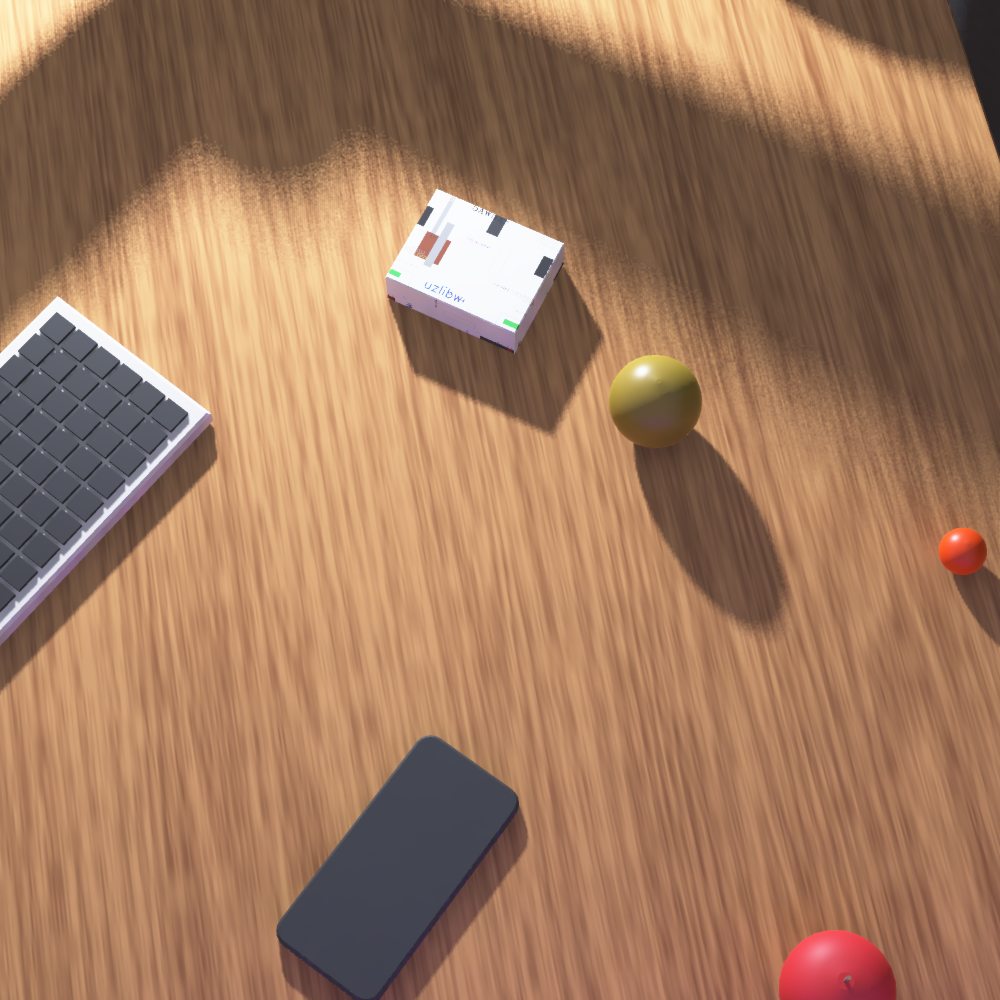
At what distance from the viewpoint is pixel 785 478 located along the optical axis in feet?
4.08

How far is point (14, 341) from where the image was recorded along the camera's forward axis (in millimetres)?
1264

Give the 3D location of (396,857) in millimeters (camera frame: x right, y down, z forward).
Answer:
(-59, 202, 1146)

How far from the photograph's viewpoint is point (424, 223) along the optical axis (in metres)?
1.28

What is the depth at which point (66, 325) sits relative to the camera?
1.26 m

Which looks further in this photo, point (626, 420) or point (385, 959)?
point (626, 420)

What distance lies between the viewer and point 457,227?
127.8 cm

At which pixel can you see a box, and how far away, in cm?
(475, 271), 126.6 cm

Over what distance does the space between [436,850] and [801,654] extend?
24.6cm

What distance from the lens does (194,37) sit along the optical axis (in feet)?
4.49

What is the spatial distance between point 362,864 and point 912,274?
0.51 meters

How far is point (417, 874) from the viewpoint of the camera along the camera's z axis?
1.14m

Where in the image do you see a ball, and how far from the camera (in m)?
(655, 401), 1.204 m

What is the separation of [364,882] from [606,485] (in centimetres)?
28.4

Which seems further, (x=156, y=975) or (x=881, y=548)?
(x=881, y=548)

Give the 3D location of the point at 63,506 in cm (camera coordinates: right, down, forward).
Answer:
(-26.3, 0.4, 122.1)

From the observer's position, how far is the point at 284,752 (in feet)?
3.86

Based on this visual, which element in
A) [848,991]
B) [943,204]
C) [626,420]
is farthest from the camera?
[943,204]

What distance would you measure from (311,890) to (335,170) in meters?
0.47
